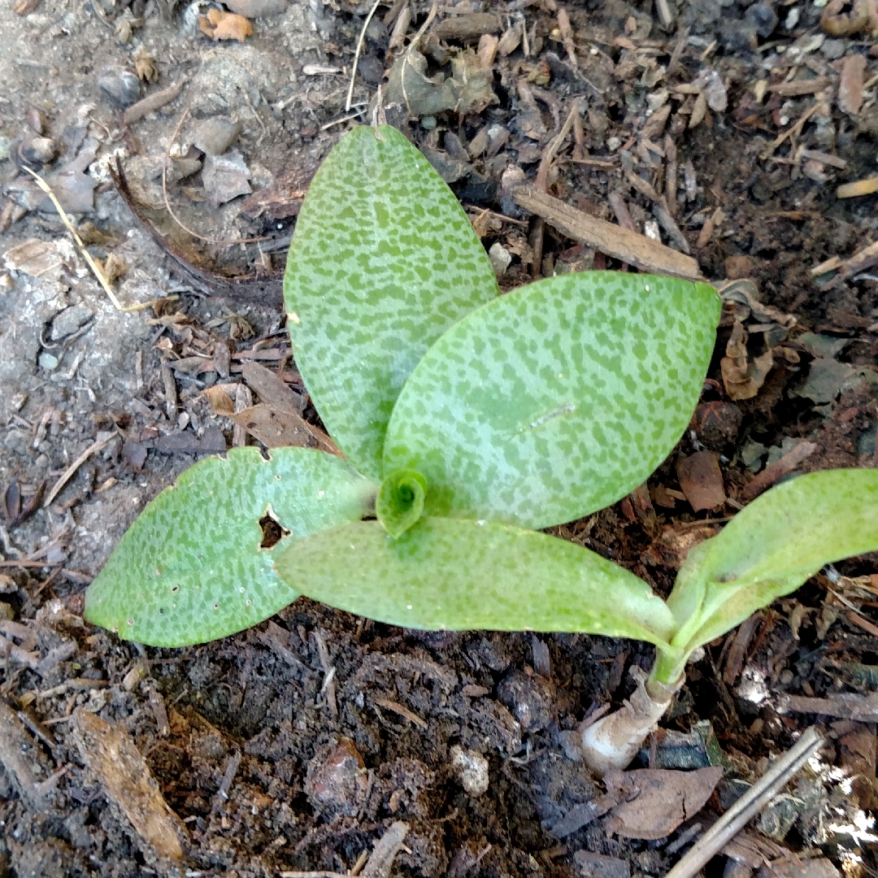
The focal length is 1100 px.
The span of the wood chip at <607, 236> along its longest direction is 4.4 centimeters.
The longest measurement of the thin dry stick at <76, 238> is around 3.6 centimeters.
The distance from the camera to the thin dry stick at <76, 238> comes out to 23.4 centimeters.
